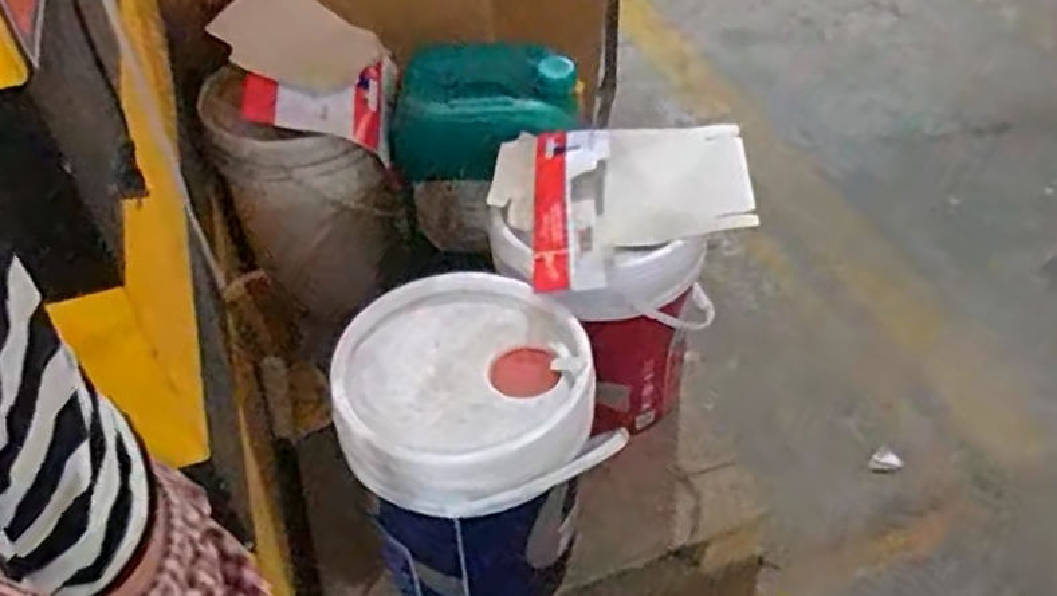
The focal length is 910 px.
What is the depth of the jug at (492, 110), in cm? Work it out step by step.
Endpoints: (389, 124), (580, 122)
Physical size ≈ 30.4 cm
Apparent size = √((580 − 389)² + (124 − 122)²) = 191 px
Distance from the camera = focal length × physical size ÷ apparent size = 910 × 30.4 ÷ 191 = 144.8 cm
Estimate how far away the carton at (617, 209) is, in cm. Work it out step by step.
Endpoints: (486, 202), (748, 170)
Physical size ≈ 36.0 cm
Apparent size = √((748 − 486)² + (202 − 170)²) = 264 px
Distance from the camera = focal length × physical size ÷ apparent size = 910 × 36.0 ÷ 264 = 124.1 cm
